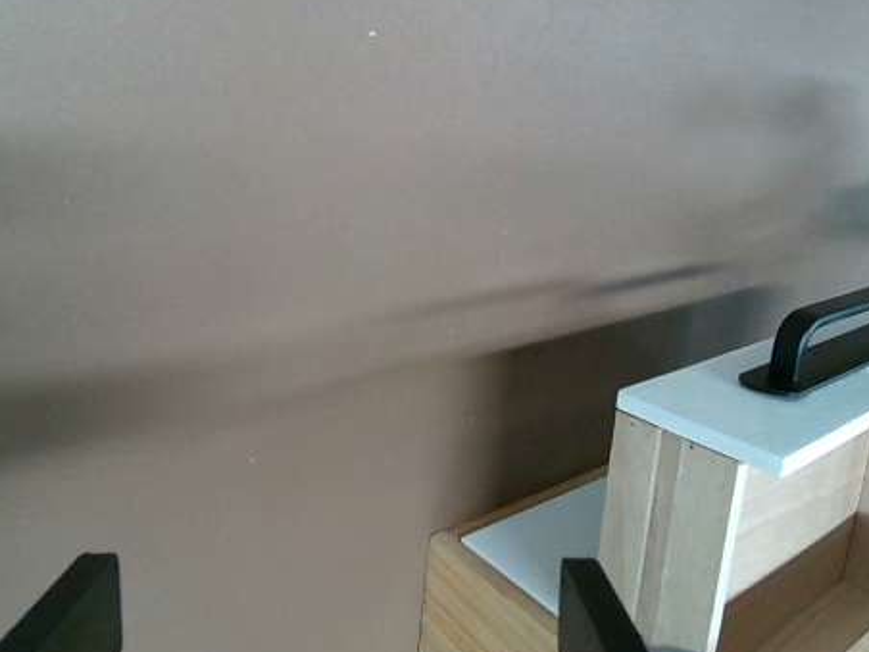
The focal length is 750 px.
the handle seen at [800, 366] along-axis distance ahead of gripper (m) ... 0.191
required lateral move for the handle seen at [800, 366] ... right
